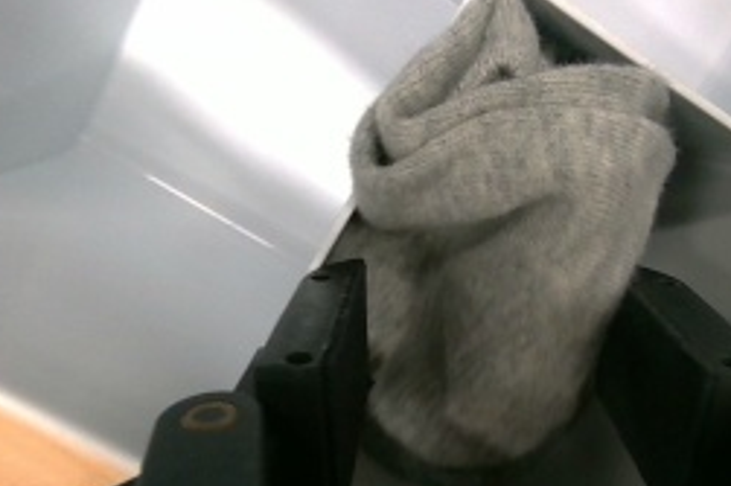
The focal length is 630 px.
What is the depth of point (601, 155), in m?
0.08
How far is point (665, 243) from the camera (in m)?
0.13
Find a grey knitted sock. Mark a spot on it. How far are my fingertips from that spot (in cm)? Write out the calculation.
Where the fingertips would meet: pixel (482, 339), depth ≈ 11.2 cm
Grey knitted sock: pixel (514, 149), depth ≈ 7.9 cm
Forward = object depth - fingertip depth = 7.9 - 11.2 = -3.3 cm
Right of the fingertips ≈ 0.1 cm
Down from the fingertips ≈ -2.6 cm
Distance = sqrt(forward^2 + right^2 + down^2) = sqrt((-3.3)^2 + 0.1^2 + (-2.6)^2) = 4.2 cm
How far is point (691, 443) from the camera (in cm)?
7.1
